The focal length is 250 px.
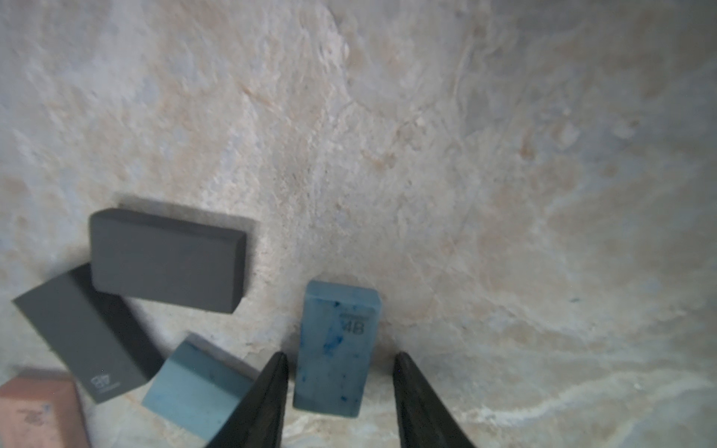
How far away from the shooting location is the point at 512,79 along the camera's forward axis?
2.82 inches

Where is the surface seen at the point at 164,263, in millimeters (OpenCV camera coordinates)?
(-54, 11, 77)

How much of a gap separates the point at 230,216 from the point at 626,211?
12.8 cm

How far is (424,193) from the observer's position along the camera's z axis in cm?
8.0

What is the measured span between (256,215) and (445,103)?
2.62 inches

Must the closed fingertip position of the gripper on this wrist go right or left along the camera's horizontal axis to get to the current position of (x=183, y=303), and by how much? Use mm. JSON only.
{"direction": "left", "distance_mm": 51}

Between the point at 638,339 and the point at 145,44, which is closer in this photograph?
the point at 145,44

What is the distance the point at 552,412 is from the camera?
0.101 metres

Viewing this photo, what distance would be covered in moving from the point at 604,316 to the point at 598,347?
1.2cm

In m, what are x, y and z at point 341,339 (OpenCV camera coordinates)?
(0.000, 0.036, 0.083)

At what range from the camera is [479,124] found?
7.5 cm

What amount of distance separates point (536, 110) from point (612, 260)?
0.182 feet

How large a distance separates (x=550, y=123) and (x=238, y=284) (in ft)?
0.350

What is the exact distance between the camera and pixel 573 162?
7.7 cm

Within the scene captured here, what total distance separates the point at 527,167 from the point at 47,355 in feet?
0.612

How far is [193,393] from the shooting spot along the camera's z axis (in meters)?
0.090

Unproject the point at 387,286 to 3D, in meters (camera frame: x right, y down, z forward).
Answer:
(0.016, 0.021, 0.089)

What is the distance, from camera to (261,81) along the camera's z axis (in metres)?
0.073

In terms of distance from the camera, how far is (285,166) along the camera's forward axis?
79 mm

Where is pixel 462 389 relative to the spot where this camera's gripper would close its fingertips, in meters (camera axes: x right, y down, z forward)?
(0.047, 0.010, 0.004)

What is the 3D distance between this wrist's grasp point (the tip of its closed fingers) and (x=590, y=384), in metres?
0.096

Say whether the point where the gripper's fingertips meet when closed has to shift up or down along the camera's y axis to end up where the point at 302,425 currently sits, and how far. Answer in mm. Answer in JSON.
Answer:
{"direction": "down", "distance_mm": 28}

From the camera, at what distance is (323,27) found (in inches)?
2.73
